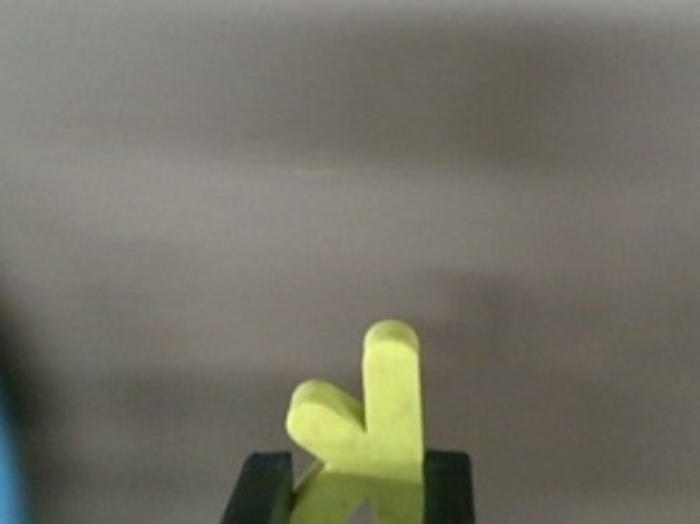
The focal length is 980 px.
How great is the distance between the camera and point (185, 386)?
8.73 inches

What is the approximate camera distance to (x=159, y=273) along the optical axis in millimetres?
213

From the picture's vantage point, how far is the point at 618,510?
0.721 ft

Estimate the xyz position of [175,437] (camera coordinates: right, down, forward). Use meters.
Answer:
(-0.038, 0.038, 0.226)

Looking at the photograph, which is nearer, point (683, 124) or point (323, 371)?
point (683, 124)

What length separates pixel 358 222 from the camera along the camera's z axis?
0.671 ft

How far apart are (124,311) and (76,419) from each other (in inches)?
1.15

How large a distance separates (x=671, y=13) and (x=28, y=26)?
129mm

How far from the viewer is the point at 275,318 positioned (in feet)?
0.702

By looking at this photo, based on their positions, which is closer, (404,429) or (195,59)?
(404,429)

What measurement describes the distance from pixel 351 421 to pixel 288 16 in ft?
0.271

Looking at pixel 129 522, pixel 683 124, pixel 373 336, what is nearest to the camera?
pixel 373 336

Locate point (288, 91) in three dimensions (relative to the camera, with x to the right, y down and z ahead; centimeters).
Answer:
(-1.2, -3.5, 19.7)

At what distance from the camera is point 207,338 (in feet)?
0.713

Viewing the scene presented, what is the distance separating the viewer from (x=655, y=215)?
19.6 centimetres

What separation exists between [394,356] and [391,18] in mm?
72

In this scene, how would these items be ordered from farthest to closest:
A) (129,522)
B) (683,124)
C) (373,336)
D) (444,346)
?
(129,522)
(444,346)
(683,124)
(373,336)

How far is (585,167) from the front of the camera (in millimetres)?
194

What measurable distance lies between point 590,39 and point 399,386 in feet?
0.264

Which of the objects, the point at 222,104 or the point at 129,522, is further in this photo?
the point at 129,522

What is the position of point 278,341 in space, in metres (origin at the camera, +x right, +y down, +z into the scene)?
(-0.015, 0.017, 0.216)

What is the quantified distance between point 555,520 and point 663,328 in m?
0.051

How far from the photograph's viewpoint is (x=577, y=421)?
0.214 metres
